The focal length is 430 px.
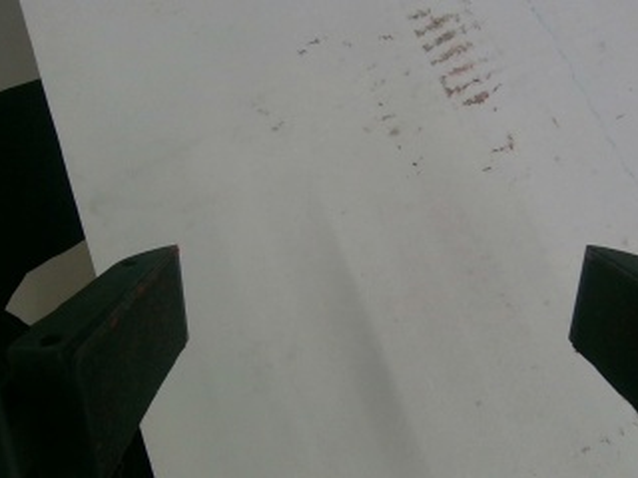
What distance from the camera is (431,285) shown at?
0.755ft

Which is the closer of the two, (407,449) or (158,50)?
(407,449)

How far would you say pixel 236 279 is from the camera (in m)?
0.236

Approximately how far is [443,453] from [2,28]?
1304 mm

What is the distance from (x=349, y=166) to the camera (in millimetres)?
246

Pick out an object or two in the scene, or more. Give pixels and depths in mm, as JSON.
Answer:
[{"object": "white sheet", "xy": [333, 200], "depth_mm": 243}]

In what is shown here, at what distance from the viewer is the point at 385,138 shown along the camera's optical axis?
24.9 cm

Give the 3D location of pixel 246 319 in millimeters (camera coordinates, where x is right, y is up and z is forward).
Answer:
(-38, -43, 231)

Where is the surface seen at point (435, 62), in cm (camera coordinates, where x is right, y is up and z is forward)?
(7.1, 10.6, 25.8)

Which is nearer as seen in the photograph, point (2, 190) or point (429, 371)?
point (429, 371)

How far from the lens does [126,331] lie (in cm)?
7.2

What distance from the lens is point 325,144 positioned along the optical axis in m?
0.250

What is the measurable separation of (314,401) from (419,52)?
0.210m

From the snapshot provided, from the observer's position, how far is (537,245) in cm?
23.2

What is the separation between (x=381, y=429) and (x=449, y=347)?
5.4cm

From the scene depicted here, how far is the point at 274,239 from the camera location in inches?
9.42

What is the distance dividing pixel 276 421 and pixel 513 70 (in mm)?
241
